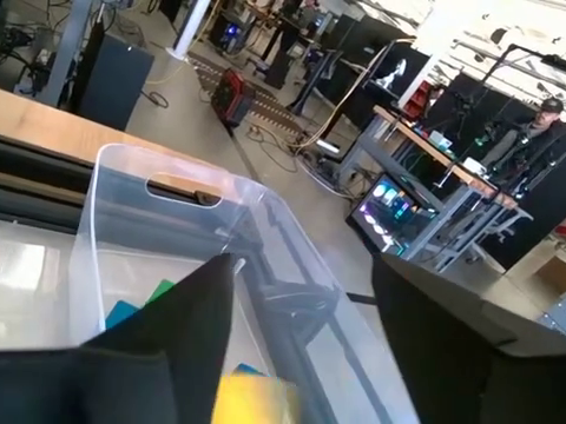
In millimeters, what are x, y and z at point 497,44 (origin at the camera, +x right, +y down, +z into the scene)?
(2216, -1744, 4061)

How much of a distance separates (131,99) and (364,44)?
258.0 cm

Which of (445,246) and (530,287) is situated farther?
(530,287)

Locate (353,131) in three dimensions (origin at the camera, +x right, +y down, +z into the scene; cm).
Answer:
(72.6, -84.3, 403.7)

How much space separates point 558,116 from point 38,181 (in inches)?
142.15

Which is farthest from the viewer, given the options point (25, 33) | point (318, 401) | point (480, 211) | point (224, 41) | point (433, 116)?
point (224, 41)

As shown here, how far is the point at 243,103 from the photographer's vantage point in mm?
3314

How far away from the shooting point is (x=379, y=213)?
3010mm

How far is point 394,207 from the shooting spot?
293.6 cm

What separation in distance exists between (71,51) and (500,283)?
165.65 inches

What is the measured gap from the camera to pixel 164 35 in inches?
177.02

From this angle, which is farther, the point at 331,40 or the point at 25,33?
the point at 331,40

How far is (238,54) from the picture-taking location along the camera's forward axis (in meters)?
4.510

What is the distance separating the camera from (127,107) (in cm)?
188.4

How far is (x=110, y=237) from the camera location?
0.268 meters

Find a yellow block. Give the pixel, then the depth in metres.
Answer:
(250,395), 0.203 metres

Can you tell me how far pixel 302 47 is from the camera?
4293 mm

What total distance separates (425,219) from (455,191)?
29.7 cm
